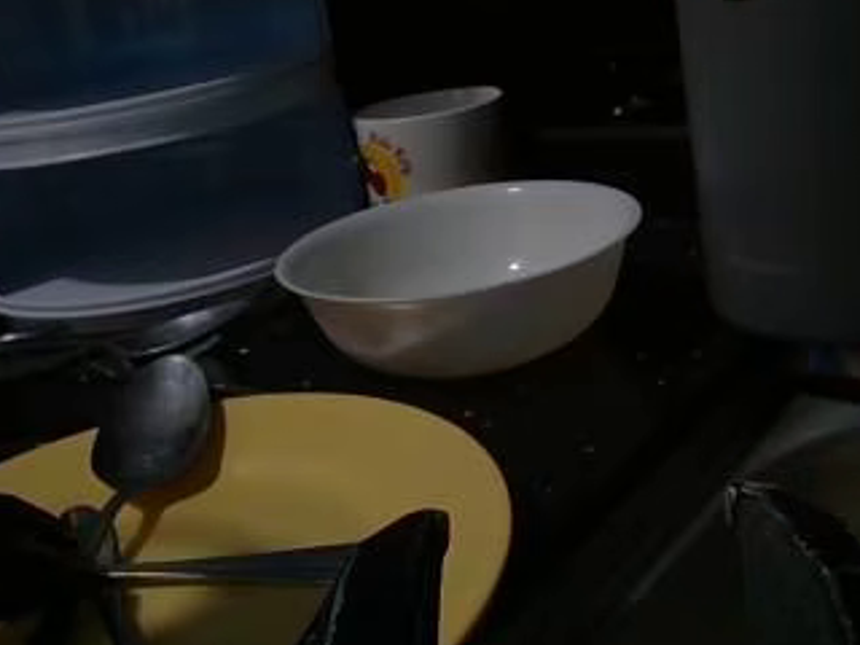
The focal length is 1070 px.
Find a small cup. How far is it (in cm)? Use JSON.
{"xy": [428, 141], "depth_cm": 56.3}
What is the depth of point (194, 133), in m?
0.55
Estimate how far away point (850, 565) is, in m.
0.09
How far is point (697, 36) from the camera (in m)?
0.40
